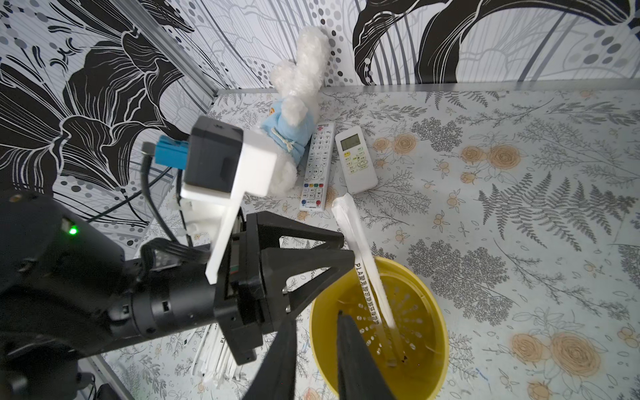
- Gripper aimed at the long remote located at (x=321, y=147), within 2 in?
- yep
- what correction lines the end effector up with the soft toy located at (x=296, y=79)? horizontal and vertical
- left by 1.7 in, up by 3.5 in
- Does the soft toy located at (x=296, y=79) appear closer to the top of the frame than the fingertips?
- yep
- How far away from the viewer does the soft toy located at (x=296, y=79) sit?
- 16.7 in
